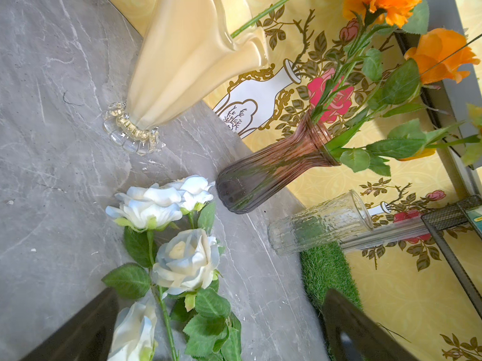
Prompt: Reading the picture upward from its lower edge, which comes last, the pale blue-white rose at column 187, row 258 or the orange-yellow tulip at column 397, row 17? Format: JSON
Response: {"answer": "the orange-yellow tulip"}

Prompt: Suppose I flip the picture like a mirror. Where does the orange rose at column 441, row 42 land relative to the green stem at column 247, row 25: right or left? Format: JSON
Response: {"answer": "left"}

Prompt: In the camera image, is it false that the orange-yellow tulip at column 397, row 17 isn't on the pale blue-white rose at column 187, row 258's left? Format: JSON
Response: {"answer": "no"}

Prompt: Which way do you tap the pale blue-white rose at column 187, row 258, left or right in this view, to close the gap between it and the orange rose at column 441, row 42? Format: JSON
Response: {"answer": "right"}

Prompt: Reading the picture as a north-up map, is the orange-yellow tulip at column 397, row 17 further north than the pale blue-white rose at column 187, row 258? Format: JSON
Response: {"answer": "yes"}

